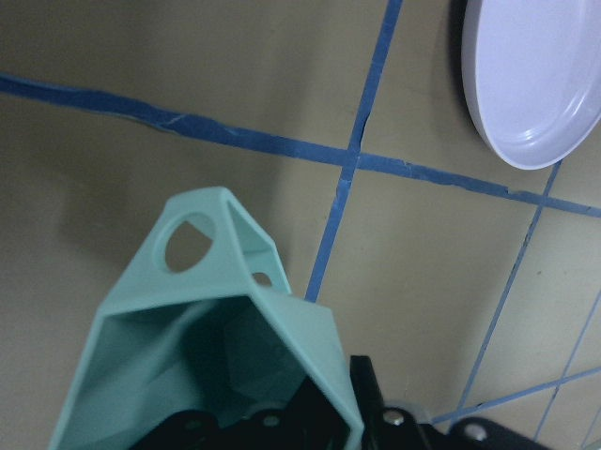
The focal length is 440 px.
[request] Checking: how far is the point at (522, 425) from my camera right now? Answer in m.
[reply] 0.565 metres
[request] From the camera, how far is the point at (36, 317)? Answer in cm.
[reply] 20.7 centimetres
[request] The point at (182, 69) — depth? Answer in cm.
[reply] 20.1 centimetres
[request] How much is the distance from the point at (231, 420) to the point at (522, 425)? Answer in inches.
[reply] 19.7 inches
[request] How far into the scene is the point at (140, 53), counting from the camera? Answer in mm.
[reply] 190 millimetres
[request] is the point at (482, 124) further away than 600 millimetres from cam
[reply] nope
